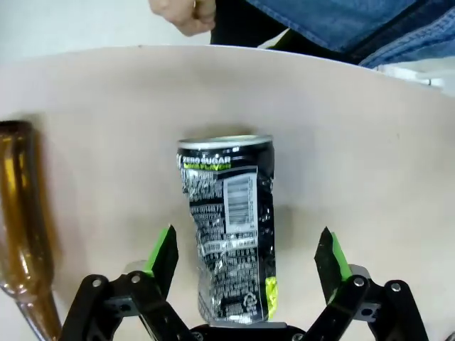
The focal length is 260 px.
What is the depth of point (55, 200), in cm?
15.7
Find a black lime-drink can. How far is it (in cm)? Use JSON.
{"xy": [226, 172], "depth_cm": 11.4}
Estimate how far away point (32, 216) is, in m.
0.14
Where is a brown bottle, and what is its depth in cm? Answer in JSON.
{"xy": [25, 259], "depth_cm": 12.7}
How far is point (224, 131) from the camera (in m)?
0.16
